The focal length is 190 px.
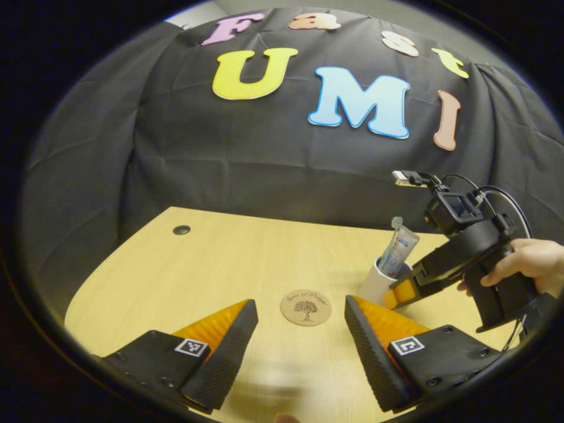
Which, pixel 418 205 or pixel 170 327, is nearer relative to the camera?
pixel 170 327

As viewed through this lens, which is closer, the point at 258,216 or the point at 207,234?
the point at 207,234

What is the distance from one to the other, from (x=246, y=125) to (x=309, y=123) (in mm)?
237

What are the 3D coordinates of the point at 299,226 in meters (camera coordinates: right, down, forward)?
(0.059, 0.056, 0.620)

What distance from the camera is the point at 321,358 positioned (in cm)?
19.9

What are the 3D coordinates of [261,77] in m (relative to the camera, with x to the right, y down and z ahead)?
(-0.098, -0.591, 0.555)

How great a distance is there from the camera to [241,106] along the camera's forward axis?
0.610 meters

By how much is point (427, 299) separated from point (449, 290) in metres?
0.112

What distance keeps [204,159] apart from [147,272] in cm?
54.6

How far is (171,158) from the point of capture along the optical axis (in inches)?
28.20

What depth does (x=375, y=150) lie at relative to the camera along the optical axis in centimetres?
62.0

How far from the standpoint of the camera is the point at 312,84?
0.547m

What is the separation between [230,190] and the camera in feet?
2.457

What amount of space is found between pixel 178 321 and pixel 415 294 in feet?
1.242

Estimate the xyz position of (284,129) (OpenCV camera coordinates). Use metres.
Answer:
(0.003, -0.342, 0.633)

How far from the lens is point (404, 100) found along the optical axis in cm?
51.2

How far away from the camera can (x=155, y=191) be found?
2.591 feet

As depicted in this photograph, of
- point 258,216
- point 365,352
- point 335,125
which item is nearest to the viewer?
point 365,352

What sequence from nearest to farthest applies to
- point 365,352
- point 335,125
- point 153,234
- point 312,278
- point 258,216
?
point 365,352 < point 312,278 < point 153,234 < point 335,125 < point 258,216

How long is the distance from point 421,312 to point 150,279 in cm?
60.7

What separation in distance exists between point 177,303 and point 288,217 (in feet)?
1.862

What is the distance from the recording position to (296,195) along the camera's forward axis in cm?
72.7

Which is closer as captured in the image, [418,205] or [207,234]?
[207,234]
